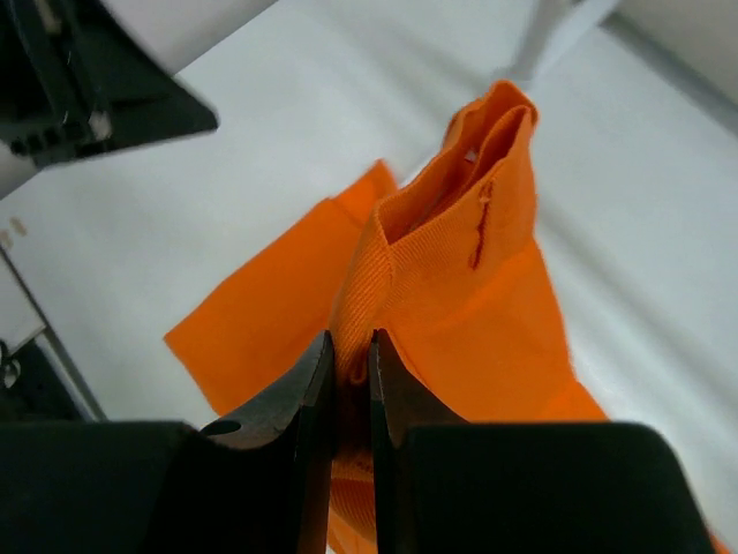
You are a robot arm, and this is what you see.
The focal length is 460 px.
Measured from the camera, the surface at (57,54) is 18cm away.
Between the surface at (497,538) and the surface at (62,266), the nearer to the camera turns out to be the surface at (497,538).
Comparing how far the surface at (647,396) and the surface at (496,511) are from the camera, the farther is the surface at (647,396).
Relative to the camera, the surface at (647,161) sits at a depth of 48cm.
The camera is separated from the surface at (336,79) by 54cm.
